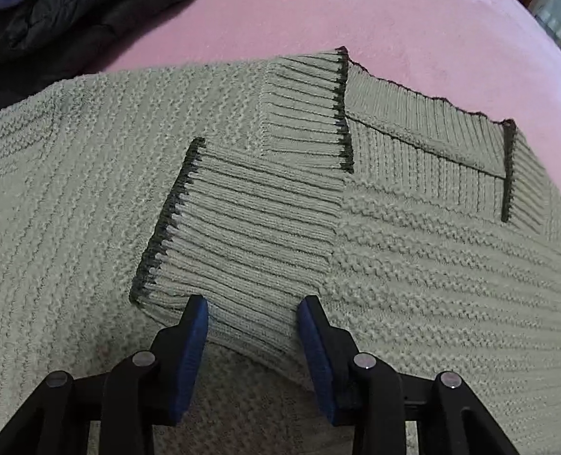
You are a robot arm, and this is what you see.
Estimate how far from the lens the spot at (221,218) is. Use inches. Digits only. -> 5.0
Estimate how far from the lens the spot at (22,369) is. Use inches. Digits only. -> 3.2
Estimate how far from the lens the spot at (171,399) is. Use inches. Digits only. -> 2.4
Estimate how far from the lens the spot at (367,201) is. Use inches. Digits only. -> 5.4
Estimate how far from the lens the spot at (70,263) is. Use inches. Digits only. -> 4.3
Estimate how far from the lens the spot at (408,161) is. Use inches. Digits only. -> 6.1
